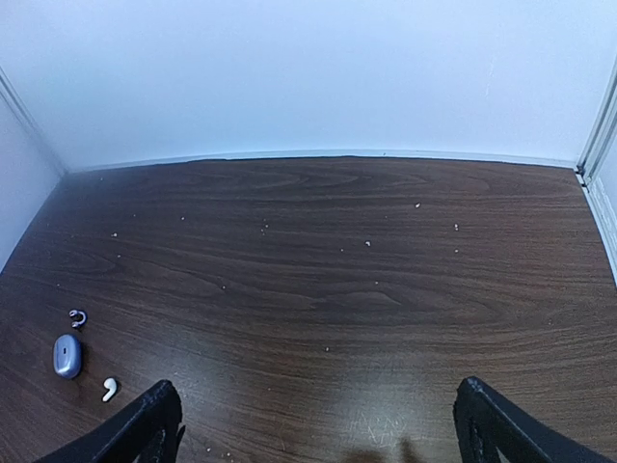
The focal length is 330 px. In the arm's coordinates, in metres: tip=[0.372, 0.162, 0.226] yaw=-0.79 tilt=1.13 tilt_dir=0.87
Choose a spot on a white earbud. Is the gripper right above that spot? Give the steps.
White earbud: pixel (111, 388)
Going straight down, the gripper lands at: (361, 441)
Error right in the image ≈ -0.289 m
Error up in the image ≈ 0.040 m
Image right, in the arm's axes = (cos(yaw), sin(yaw)) = (cos(-0.79), sin(-0.79)) = (0.704, -0.710)
Image up, in the arm's axes = (-sin(yaw), cos(yaw)) = (0.710, 0.704)
Move = error right × image right + error up × image up = -0.289 × (0.704, -0.710) + 0.040 × (0.710, 0.704) = (-0.175, 0.233) m
New position = tip + move = (0.372, 0.162) + (-0.175, 0.233) = (0.197, 0.395) m
Length of the move = √((-0.175)² + 0.233²) = 0.291 m
Lined up (within 0.02 m)? 0.291 ≥ 0.02, so no
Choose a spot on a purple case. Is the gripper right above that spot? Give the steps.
Purple case: pixel (67, 355)
Going straight down, the gripper lands at: (361, 441)
Error right in the image ≈ -0.366 m
Error up in the image ≈ 0.068 m
Image right, in the arm's axes = (cos(yaw), sin(yaw)) = (cos(-0.79), sin(-0.79)) = (0.704, -0.710)
Image up, in the arm's axes = (-sin(yaw), cos(yaw)) = (0.710, 0.704)
Move = error right × image right + error up × image up = -0.366 × (0.704, -0.710) + 0.068 × (0.710, 0.704) = (-0.209, 0.308) m
New position = tip + move = (0.372, 0.162) + (-0.209, 0.308) = (0.163, 0.470) m
Length of the move = √((-0.209)² + 0.308²) = 0.372 m
Lined up (within 0.02 m)? 0.372 ≥ 0.02, so no
